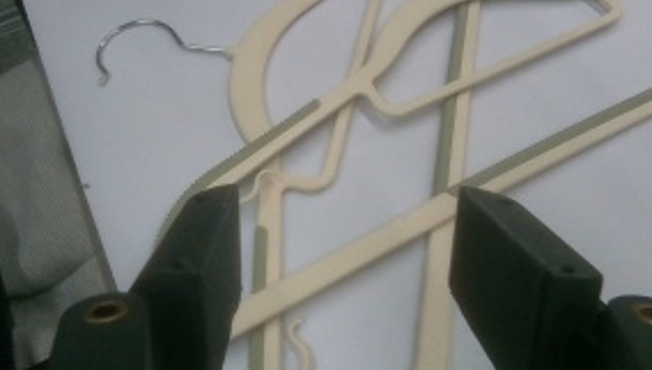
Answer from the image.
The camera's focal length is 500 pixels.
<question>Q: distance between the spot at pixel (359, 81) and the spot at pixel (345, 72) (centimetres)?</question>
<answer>1.4 cm.</answer>
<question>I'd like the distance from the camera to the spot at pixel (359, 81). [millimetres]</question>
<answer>262 mm.</answer>
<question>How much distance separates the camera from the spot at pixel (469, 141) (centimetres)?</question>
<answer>24.7 cm.</answer>
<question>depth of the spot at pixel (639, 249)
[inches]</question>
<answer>8.6 in.</answer>
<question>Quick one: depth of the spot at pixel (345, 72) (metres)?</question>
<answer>0.272 m.</answer>
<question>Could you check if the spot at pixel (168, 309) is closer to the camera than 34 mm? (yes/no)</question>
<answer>No.</answer>
